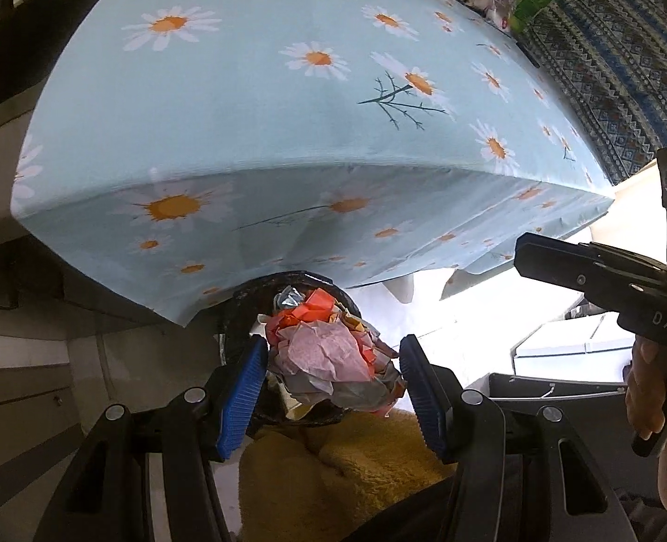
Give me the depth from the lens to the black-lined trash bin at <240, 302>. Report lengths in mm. Roughly 405 mm
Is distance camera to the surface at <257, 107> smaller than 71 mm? No
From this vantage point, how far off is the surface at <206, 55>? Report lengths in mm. Roughly 110 mm
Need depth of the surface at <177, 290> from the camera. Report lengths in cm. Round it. Roughly 28 cm
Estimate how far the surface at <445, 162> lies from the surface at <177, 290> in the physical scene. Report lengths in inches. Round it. Roughly 11 in
